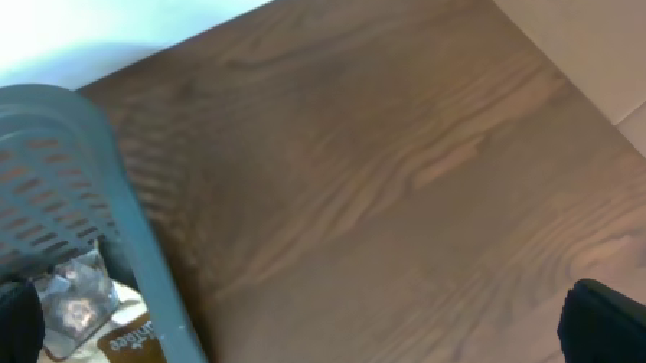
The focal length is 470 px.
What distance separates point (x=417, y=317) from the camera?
52.8 cm
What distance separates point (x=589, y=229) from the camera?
56.6 cm
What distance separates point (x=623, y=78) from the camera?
56.5 cm
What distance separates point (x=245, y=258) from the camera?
54.9 cm
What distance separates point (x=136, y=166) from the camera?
58.8 cm
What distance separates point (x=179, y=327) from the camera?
25.3 cm
